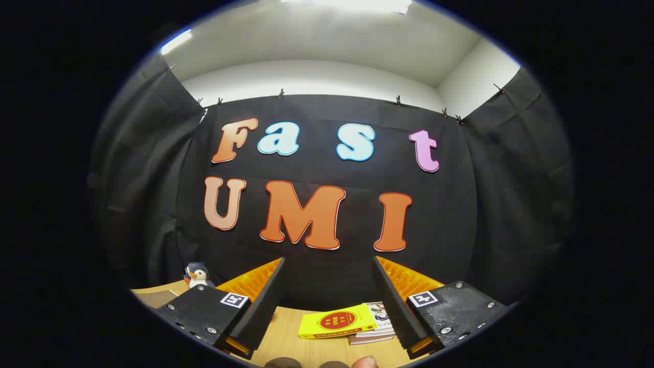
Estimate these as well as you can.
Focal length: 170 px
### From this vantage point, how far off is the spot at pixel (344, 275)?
25.6 in

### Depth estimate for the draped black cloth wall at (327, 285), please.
25.0 in

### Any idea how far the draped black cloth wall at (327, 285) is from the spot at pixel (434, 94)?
91.8 in

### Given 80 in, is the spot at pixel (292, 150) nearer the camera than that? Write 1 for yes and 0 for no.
1

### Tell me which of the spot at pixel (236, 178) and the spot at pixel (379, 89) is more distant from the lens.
the spot at pixel (379, 89)

